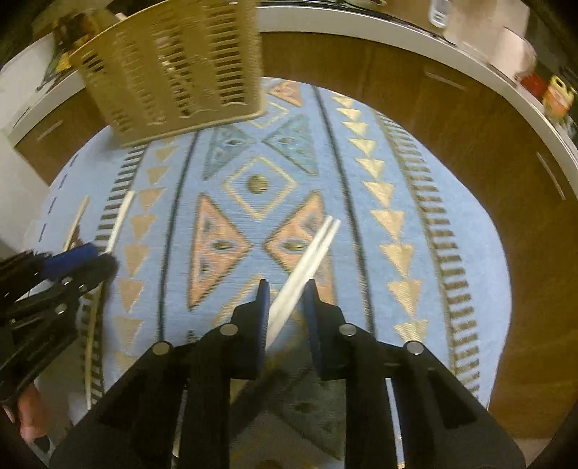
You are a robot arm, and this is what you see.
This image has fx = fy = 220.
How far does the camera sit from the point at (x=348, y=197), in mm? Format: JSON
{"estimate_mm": 160}
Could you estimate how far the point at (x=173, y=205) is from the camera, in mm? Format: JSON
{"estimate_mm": 160}
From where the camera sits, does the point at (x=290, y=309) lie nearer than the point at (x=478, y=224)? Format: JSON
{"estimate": true}
